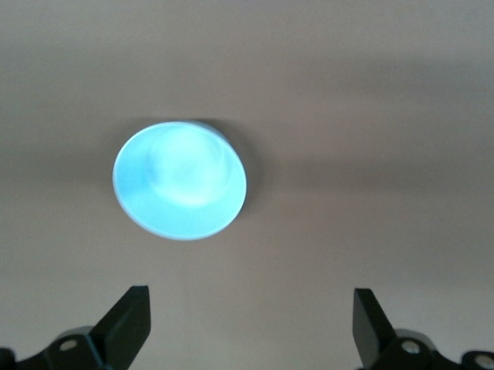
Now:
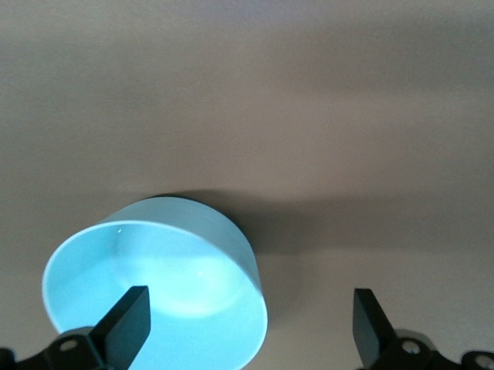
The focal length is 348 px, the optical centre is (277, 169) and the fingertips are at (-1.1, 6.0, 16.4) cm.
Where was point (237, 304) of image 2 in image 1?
[225, 193]
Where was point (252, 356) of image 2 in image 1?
[233, 218]
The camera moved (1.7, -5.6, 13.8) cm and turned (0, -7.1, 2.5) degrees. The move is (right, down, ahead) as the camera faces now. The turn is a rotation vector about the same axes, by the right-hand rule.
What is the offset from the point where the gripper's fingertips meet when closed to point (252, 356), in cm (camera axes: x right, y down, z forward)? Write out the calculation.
Match in image 1: (233, 218)
Lens distortion: small
With the camera's turn undone = (233, 218) rotated by (0, 7.1, -2.5) degrees = (278, 219)
Shift in y = 219 - 356 = -137 px
Pixels from centre = 219 - 169 = 50 px
Depth = (focal length · move down - pixels from centre · move ahead) / shift = (348 · (-5.6) - 50 · 13.8) / (-137) = (-1948.8 - 690) / (-137) = -2638.8 / (-137) = 19.3 cm
Right of the camera = (x - centre x) · depth / focal length = (252 - 277) · 19.3 / 348 = -1.4 cm
Down from the camera = (y - centre y) · depth / focal length = (356 - 169) · 19.3 / 348 = 10.4 cm
From the fingertips = (right, down, depth) - fingertips = (-1.4, 10.4, 19.3) - (-1.1, 6.0, 16.4) = (-0.3, 4.4, 2.9) cm
Is that point where the fingertips would close? no
